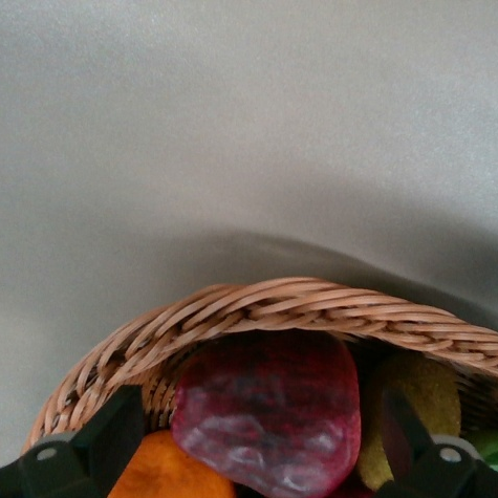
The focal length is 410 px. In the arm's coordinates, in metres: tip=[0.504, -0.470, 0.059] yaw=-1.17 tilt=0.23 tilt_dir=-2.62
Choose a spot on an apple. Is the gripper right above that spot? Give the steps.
Apple: pixel (268, 412)
Going straight down, the gripper lands at: (261, 409)
Offset right in the picture ~ 0.003 m
Offset up in the picture ~ 0.005 m
Picture right, in the arm's axes = (cos(yaw), sin(yaw)) = (cos(-1.17), sin(-1.17)) = (0.390, -0.921)
Picture up, in the arm's axes = (-sin(yaw), cos(yaw)) = (0.921, 0.390)
Move = offset right * picture right + offset up * picture up = 0.003 * (0.390, -0.921) + 0.005 * (0.921, 0.390) = (0.006, -0.001) m
Goal = tip + move = (0.504, -0.470) + (0.006, -0.001) = (0.510, -0.471) m
Length of the move = sqrt(0.006**2 + (-0.001)**2) = 0.006 m
Lined up (within 0.02 m)? 0.006 < 0.02, so yes
